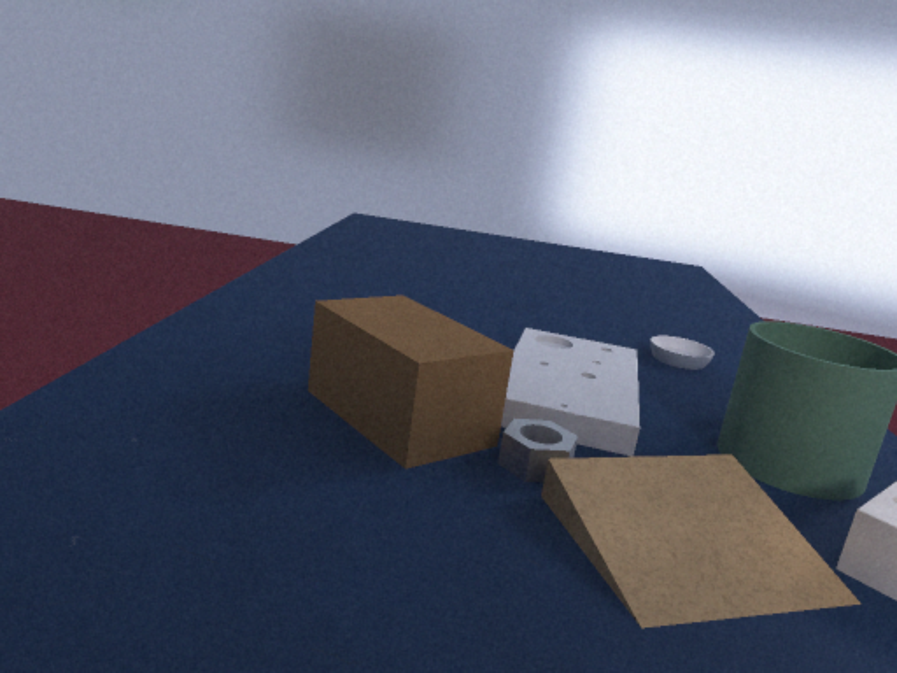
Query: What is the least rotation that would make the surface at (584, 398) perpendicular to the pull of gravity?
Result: 0°
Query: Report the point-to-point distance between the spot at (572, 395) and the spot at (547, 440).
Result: 62 millimeters
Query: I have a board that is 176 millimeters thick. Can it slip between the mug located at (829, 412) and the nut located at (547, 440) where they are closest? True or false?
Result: false
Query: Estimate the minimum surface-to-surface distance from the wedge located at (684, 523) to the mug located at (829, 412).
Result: 33 millimeters
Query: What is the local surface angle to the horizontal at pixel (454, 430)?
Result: 90°
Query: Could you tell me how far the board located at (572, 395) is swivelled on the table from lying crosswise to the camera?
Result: 76°
